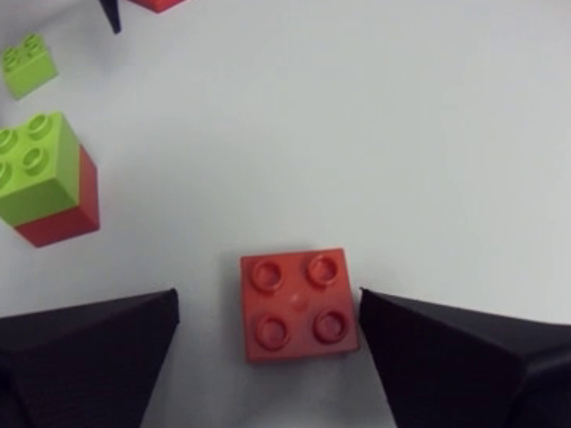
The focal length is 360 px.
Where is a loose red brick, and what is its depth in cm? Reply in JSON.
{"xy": [299, 304], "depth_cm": 10.0}
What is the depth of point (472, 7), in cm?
23.1
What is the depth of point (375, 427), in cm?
9.8
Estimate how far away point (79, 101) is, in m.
0.17
